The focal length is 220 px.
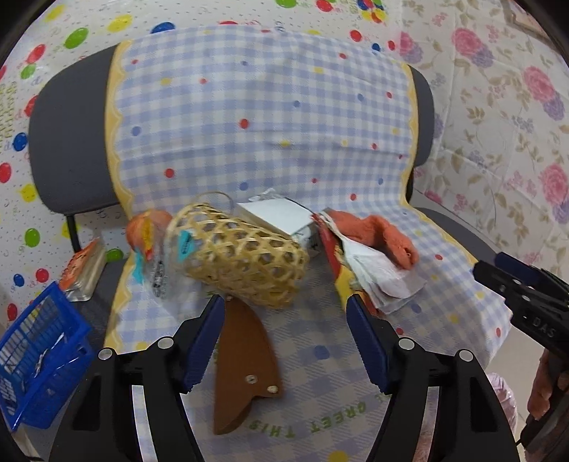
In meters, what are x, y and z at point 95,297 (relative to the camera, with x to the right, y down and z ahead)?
(-0.257, 0.087, 0.212)

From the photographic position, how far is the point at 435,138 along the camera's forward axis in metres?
0.545

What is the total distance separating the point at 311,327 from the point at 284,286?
0.050 m

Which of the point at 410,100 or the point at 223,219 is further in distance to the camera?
the point at 410,100

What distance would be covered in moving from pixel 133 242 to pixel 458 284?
0.478 m

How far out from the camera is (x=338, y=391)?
0.138m

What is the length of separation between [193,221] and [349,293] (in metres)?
0.160

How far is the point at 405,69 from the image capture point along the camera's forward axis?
34.7cm

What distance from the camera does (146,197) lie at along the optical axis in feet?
0.954

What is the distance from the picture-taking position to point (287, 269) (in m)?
0.178

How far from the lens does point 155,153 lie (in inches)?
10.31

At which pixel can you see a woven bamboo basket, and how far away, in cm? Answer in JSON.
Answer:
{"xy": [243, 257], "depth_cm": 18.4}

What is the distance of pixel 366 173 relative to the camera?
1.365 ft

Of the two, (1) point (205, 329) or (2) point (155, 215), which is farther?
(2) point (155, 215)

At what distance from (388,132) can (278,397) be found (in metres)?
0.459

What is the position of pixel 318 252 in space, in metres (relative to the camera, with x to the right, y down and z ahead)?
(0.044, 0.028, 0.286)

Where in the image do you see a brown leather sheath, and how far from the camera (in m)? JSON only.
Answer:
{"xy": [243, 361], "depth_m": 0.158}

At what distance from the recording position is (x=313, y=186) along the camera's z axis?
39.4 centimetres

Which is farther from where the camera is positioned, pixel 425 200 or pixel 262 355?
pixel 425 200
